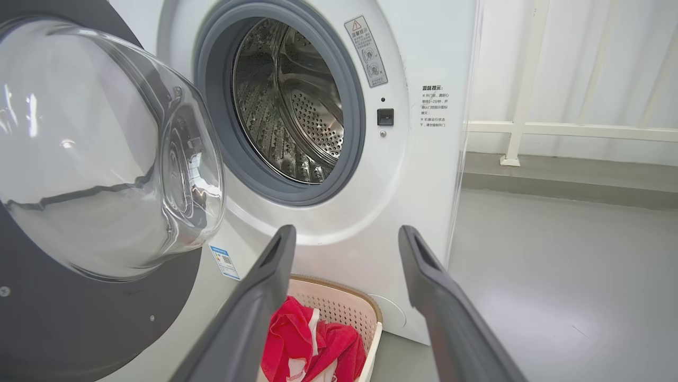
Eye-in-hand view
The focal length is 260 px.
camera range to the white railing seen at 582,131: 850 mm.
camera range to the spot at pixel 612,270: 588 mm.
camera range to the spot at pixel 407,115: 307 mm.
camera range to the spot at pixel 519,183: 907 mm.
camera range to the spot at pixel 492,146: 1022 mm.
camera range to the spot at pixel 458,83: 262 mm.
